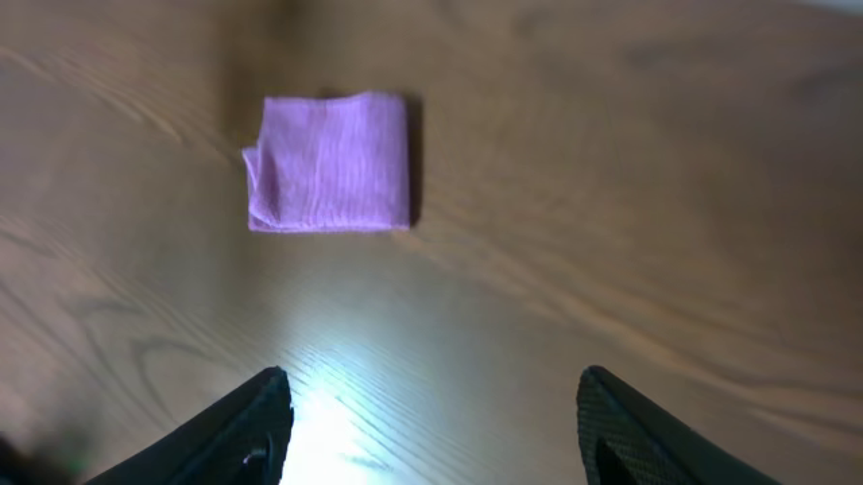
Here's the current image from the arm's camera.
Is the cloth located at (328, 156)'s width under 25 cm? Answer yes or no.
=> yes
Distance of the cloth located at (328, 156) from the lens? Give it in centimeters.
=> approximately 40.2 cm
